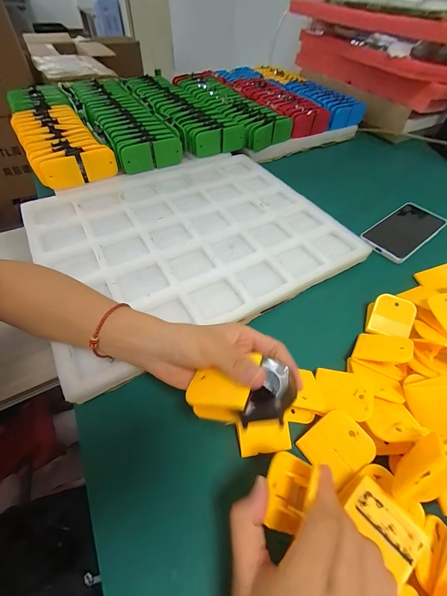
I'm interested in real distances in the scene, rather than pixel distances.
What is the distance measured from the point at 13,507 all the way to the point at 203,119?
0.728 m

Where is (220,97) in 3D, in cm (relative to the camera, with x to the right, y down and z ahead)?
(-0.7, -49.7, 63.5)

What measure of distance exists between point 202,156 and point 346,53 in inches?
22.64

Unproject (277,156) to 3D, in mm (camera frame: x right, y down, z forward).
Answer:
(130, -338, 613)

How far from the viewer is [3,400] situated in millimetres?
355

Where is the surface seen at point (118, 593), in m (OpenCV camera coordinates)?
(-0.079, 0.224, 0.195)

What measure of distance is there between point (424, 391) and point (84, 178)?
56.3 cm

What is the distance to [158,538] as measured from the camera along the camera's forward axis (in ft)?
0.719

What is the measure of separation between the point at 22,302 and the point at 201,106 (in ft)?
1.878

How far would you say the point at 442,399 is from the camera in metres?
0.235

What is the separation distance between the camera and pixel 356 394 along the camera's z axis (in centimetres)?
25.0

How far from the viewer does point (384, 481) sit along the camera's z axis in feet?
0.677

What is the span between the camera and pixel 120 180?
0.466 m

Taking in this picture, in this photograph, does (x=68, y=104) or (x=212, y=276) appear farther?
(x=68, y=104)

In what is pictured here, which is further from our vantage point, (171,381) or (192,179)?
(192,179)

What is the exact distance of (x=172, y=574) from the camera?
8.04 inches

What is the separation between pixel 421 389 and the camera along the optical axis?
0.797 ft

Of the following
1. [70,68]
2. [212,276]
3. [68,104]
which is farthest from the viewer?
[70,68]

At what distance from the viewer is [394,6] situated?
60.4 cm

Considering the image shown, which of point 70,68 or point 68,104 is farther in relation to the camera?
point 70,68

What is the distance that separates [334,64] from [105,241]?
0.864m

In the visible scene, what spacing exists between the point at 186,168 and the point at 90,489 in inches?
20.20

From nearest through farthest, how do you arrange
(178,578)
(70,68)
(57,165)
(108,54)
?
(178,578), (57,165), (70,68), (108,54)
